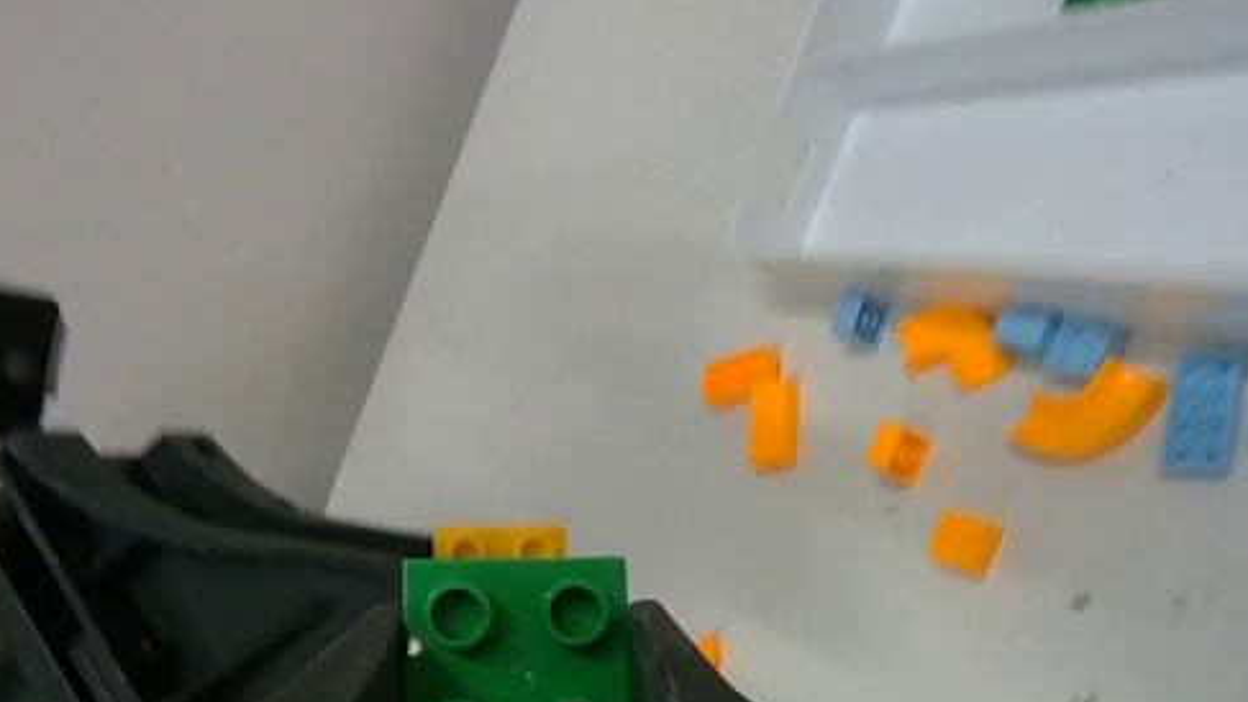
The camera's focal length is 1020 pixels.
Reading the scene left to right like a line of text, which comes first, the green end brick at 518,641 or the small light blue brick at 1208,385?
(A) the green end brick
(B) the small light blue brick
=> A
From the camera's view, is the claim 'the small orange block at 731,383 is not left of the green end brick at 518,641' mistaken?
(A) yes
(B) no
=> B
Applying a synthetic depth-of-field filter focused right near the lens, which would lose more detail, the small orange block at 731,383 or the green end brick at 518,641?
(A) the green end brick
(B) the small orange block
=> B
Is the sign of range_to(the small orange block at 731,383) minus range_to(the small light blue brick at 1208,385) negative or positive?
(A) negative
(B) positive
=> B
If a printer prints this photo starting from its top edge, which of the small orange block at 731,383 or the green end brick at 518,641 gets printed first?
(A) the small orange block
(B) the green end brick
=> A
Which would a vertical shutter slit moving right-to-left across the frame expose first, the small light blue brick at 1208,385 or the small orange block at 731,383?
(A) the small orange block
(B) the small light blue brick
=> B
